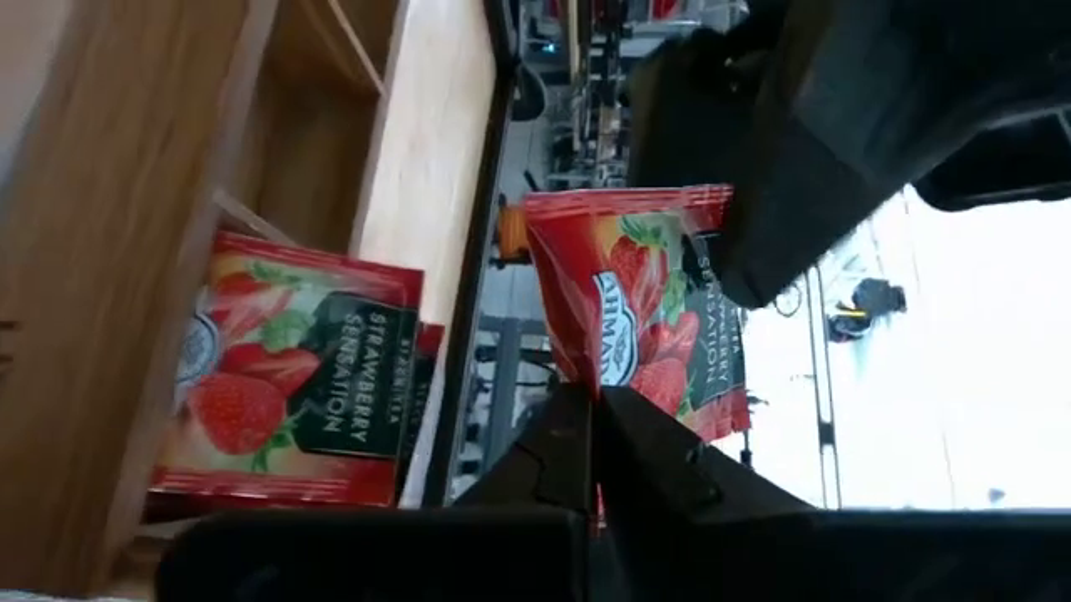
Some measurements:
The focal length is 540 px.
Query: Ranking the objects by how close they appear to the image's bottom edge, closest first, does the red strawberry-printed tea sachet seen at (x=641, y=315) rank above the red strawberry sachet seen at (x=288, y=425)?
Result: no
Query: If the red strawberry sachet seen at (x=288, y=425) and the red strawberry-printed tea sachet seen at (x=641, y=315) swapped places, would the red strawberry sachet seen at (x=288, y=425) end up farther left in the picture?
Result: no
Query: Looking from the camera, where would a wedge on the red strawberry-printed tea sachet seen at (x=641, y=315) stop it from drifting sideways into the red strawberry sachet seen at (x=288, y=425), right or left?
Result: left
